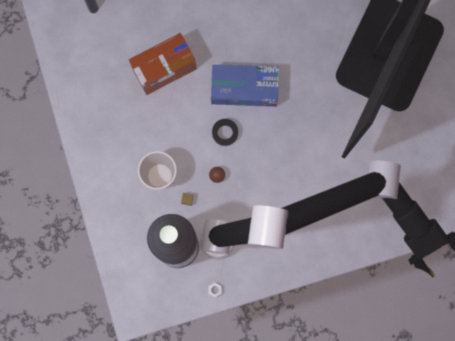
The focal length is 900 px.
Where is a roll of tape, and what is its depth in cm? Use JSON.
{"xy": [222, 123], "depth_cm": 187.5}
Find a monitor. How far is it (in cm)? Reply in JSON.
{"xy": [373, 57], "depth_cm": 190.7}
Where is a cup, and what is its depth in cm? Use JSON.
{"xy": [156, 170], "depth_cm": 187.5}
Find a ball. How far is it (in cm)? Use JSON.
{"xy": [217, 174], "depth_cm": 184.4}
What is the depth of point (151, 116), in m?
1.897
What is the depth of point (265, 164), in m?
1.882
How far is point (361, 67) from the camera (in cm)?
190.4
